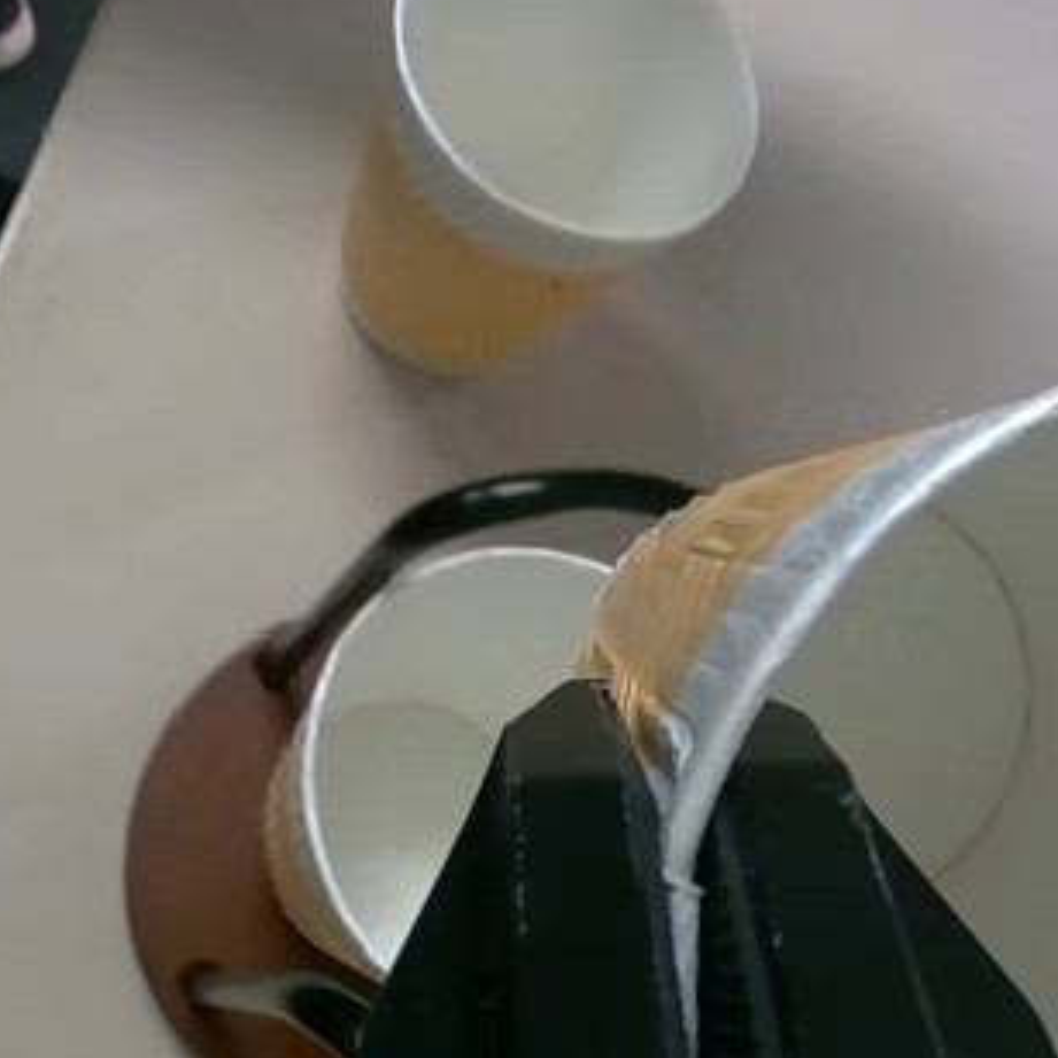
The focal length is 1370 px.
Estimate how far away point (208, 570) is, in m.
0.295
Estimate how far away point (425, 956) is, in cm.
6.8
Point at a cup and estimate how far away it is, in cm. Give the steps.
Pixel: (563, 129)
Opposite edges: (384, 111), (737, 189)
Span in the image = √((737 − 384)² + (189 − 111)²) = 362 px
True span ≈ 7.0 cm
Distance from the camera = focal length × true span ÷ span in the image = 1370 × 7.0 ÷ 362 = 26.5 cm
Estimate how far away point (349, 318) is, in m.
0.322
